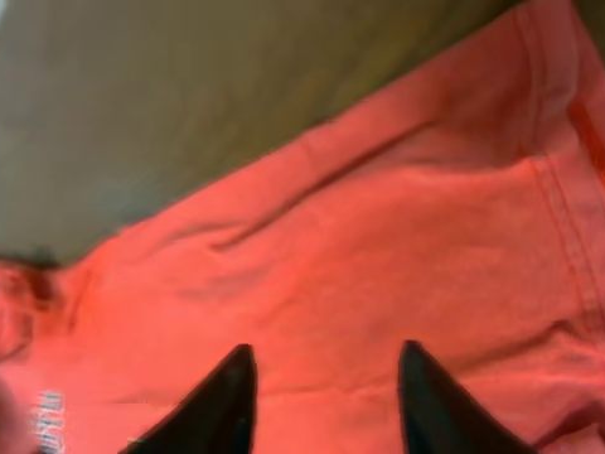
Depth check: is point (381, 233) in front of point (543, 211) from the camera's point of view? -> Nope.
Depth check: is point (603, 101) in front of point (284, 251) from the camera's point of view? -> Yep.
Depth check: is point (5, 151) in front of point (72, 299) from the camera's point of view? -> Nope.
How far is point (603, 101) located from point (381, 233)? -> Around 0.111 m.
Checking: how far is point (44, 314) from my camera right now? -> Around 0.395 m.
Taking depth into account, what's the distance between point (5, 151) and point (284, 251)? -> Around 0.383 m.
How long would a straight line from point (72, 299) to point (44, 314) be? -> Around 0.040 m.
